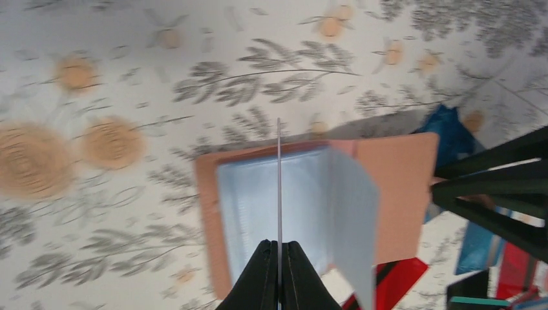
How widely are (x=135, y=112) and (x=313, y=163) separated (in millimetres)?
108

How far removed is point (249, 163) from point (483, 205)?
0.171m

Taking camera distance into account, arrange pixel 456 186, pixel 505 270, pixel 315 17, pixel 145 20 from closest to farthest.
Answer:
pixel 145 20 < pixel 315 17 < pixel 456 186 < pixel 505 270

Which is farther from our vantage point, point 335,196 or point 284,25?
point 335,196

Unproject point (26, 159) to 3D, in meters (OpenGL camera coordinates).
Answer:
(-0.127, -0.003, -0.141)

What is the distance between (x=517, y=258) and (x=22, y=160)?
41.6cm

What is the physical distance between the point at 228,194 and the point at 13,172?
11.1cm

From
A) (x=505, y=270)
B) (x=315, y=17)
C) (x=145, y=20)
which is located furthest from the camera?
(x=505, y=270)

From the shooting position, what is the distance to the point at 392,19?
17.0 centimetres

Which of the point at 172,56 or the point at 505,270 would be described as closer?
the point at 172,56

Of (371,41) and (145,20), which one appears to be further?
(371,41)

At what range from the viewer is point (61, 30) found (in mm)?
129

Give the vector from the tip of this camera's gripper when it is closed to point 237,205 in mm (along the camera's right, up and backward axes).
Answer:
(-26, 2, -83)

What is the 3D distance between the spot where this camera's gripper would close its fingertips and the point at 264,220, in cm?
9.1

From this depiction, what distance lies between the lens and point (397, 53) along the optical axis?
178 mm

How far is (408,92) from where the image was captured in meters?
0.189

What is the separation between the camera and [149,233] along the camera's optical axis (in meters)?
0.171

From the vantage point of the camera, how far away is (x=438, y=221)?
0.237 metres

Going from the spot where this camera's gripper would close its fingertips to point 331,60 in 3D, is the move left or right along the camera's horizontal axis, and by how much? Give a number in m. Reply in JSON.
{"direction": "right", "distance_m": 0.032}

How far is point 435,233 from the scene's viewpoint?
0.786 ft

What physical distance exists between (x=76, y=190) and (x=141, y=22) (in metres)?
0.097

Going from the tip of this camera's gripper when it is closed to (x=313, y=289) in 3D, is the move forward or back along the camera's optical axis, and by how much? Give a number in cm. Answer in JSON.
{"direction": "back", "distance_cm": 3.5}

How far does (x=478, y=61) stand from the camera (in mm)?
196

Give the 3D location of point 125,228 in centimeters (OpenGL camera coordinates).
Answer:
(-9.0, -4.5, -16.6)

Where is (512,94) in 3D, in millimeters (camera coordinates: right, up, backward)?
(184, 46, -214)

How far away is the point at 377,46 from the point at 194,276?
0.191m

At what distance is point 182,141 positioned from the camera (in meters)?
0.160
